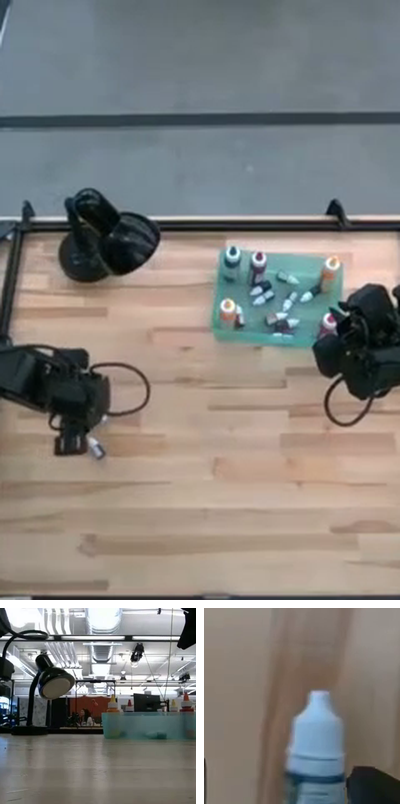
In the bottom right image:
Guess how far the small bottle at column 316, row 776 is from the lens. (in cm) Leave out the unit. 11.5
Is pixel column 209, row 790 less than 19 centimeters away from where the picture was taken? Yes
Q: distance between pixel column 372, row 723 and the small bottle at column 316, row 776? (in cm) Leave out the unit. 3.0
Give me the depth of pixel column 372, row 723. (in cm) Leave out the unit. 13.3
